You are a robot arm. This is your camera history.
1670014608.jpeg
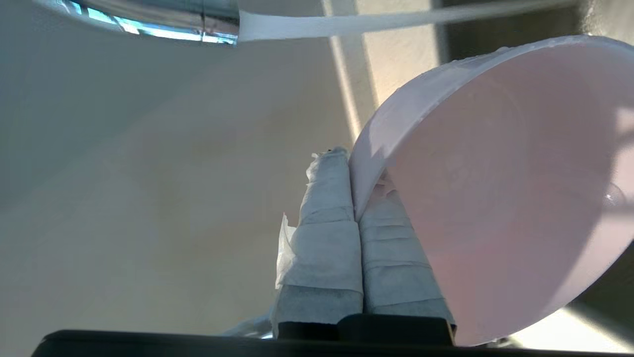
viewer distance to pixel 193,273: 19 inches
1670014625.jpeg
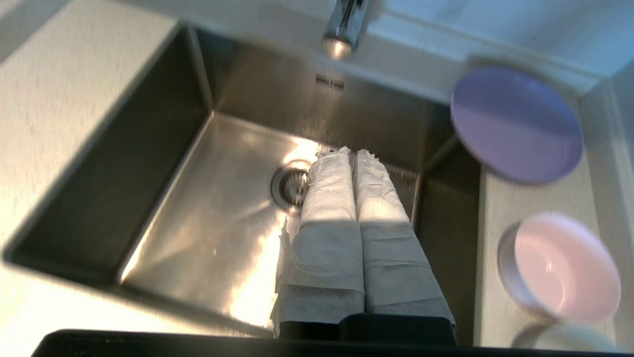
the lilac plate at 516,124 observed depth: 19 inches
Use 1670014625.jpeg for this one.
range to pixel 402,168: 27 inches
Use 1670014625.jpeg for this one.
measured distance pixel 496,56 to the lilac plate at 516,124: 5 inches
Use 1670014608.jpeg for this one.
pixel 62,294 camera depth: 17 inches
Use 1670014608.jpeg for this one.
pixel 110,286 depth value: 18 inches
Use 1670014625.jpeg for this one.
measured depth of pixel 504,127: 18 inches
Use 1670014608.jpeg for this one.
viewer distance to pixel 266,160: 20 inches
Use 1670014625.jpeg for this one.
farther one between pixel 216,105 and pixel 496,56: pixel 216,105
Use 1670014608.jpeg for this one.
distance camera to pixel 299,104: 20 inches
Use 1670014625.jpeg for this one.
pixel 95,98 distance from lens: 17 inches
